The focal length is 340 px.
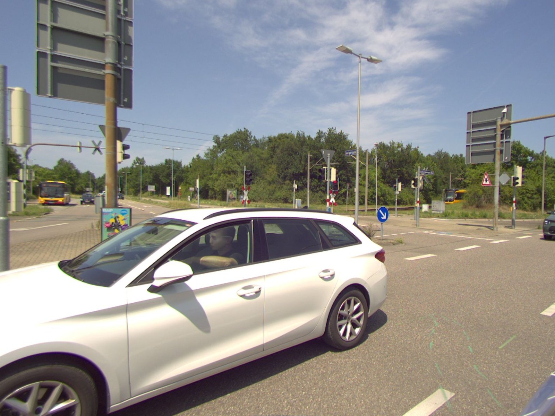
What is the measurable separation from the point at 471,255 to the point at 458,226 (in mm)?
11514

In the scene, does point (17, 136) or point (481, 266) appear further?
point (481, 266)

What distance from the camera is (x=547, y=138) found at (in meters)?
37.4

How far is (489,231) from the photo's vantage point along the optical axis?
17170mm

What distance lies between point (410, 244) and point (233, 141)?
7129 cm

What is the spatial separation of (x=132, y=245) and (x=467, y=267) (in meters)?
7.41

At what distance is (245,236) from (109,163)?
243 inches

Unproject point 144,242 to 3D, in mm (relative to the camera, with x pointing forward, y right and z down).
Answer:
(3596, -1378, 342)

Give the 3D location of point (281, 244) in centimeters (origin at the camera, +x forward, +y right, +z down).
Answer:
(455, 6, 46)

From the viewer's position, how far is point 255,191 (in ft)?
197

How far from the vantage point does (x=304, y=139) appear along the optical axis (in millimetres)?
62006

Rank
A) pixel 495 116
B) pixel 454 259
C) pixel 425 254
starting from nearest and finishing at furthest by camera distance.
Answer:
1. pixel 454 259
2. pixel 425 254
3. pixel 495 116

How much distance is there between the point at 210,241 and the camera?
3.96 m

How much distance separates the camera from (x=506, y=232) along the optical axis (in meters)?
17.2

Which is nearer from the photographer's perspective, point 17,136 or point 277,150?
point 17,136

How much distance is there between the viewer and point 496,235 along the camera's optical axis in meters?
15.2

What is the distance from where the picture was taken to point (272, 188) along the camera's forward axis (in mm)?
58176

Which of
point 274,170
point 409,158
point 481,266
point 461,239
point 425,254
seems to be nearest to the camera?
point 481,266

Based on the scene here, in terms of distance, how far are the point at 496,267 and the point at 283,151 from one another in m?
55.5

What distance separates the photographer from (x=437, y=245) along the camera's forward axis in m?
12.0

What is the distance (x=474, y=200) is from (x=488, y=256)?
43873 millimetres

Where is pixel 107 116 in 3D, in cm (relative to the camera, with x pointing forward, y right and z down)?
(810, -395, -205)
